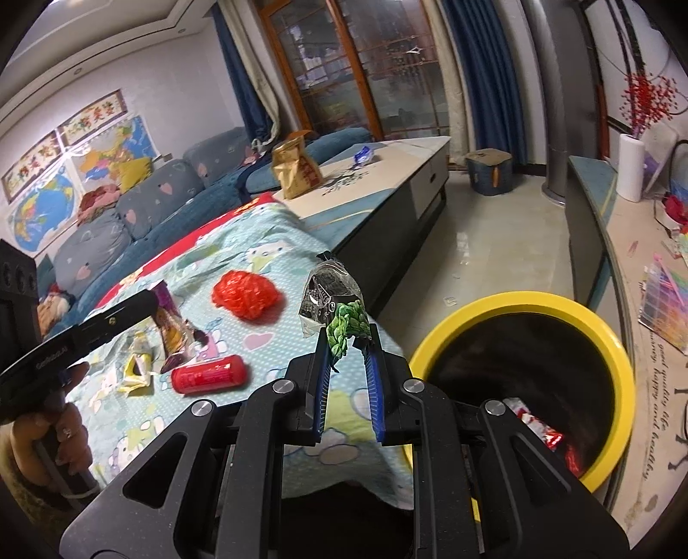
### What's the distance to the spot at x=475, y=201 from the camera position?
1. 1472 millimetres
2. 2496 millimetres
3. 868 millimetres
1

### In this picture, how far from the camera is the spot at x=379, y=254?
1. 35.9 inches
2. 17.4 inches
1

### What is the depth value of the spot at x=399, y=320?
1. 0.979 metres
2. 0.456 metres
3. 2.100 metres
1

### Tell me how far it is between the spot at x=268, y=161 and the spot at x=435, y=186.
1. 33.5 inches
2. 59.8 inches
2

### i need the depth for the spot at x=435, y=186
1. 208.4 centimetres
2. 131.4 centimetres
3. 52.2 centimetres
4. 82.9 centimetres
2

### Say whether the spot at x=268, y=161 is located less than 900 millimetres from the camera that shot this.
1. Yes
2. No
2

